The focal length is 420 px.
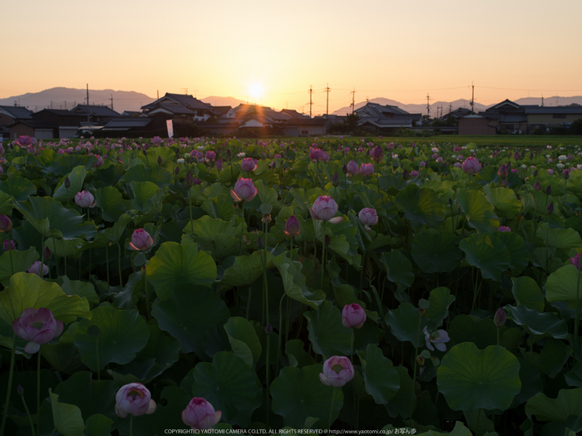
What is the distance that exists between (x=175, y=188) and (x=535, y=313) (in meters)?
1.66

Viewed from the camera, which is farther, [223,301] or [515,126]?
[515,126]

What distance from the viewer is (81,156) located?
8.61ft

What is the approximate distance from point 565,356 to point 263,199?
104cm

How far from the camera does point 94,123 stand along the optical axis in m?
49.7

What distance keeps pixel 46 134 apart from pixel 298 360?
4919 cm

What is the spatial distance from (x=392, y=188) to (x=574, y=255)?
2.64ft

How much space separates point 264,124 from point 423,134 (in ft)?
66.8

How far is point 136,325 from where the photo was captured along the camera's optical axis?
2.78ft

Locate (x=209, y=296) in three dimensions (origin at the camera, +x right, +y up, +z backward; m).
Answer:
(-0.18, -0.18, -0.94)

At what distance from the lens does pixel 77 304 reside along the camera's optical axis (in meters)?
0.74

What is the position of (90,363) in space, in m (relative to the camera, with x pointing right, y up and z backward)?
(-0.40, -0.29, -0.82)

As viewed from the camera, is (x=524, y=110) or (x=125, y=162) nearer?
(x=125, y=162)

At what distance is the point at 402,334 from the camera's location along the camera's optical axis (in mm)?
1063

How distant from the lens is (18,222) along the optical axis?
1.62m

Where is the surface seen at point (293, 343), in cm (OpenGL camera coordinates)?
(1, -26, -88)

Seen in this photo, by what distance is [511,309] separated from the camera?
1020 mm

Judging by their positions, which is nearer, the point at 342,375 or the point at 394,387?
the point at 342,375

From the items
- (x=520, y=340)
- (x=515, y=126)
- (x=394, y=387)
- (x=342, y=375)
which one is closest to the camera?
(x=342, y=375)

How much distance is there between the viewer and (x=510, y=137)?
88.2 ft

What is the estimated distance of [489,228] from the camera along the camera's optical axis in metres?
1.50

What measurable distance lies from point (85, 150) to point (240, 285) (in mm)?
3914

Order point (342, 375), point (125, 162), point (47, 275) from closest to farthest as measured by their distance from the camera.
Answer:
point (342, 375), point (47, 275), point (125, 162)
